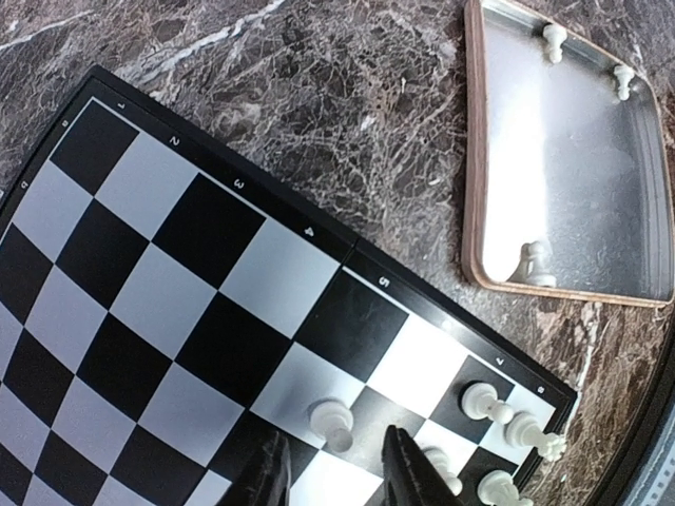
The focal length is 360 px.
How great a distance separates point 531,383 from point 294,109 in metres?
0.164

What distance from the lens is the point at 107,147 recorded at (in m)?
0.122

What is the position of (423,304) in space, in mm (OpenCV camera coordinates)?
(37, 19, 136)

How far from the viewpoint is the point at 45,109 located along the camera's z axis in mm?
133

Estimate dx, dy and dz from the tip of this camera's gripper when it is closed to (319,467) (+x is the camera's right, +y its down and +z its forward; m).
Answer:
(-0.006, 0.029, 0.033)

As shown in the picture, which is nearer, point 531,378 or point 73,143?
point 73,143

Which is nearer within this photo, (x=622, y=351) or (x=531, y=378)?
(x=531, y=378)

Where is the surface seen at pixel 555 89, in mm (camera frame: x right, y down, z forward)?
(136, -100, 173)

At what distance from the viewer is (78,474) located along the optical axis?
109 mm

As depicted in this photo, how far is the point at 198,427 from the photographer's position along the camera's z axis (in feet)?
0.393

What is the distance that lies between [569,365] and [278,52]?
0.725 feet

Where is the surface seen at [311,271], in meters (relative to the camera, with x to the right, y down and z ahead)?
(-0.006, 0.006, 0.131)

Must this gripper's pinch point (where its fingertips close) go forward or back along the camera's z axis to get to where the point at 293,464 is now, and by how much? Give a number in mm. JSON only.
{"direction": "forward", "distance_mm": 31}

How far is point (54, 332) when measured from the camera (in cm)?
11.3

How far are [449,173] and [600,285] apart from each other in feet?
0.373

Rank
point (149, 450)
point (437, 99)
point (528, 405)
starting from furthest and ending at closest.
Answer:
point (437, 99), point (528, 405), point (149, 450)

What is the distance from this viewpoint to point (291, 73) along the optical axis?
0.152 meters

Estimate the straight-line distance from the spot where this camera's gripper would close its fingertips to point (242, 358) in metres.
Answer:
0.049

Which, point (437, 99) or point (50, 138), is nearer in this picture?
point (50, 138)

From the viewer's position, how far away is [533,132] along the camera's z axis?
6.56 inches

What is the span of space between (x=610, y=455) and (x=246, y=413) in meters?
0.237

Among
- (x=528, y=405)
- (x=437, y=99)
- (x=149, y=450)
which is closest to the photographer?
(x=149, y=450)

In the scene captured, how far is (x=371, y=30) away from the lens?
159mm

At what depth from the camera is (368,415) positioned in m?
0.130

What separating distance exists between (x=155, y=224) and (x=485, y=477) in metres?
0.177

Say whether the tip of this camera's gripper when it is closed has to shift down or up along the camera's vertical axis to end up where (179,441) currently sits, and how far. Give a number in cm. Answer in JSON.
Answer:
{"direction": "down", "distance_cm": 1.7}

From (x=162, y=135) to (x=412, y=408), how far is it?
0.477 feet
